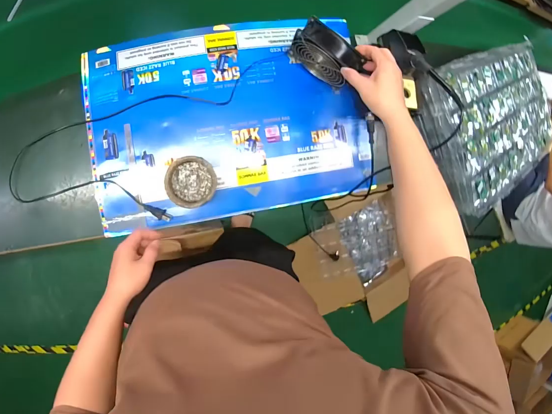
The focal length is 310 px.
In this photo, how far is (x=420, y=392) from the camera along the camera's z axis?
19.2cm

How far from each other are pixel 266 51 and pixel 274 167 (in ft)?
0.764

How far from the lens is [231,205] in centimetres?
56.6

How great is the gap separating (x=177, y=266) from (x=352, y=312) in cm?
116.4

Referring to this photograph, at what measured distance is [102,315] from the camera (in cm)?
35.0

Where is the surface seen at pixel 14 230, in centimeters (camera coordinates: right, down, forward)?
(-56.4, 5.7, 48.3)

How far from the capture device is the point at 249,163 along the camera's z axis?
1.862 ft

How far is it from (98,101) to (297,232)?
3.076ft

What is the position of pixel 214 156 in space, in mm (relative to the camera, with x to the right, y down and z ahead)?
(-114, -93, 555)

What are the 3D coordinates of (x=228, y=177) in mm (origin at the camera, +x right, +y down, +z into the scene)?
(-88, -55, 563)

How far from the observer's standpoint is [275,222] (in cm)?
123.9

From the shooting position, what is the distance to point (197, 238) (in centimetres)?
104.9

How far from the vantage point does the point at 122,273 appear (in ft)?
1.294

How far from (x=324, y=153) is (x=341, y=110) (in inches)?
3.99

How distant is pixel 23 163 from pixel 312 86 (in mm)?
615

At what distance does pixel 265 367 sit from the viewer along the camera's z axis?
24.0 centimetres

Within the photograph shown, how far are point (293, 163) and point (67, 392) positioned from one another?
54.0cm

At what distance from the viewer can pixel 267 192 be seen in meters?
0.587
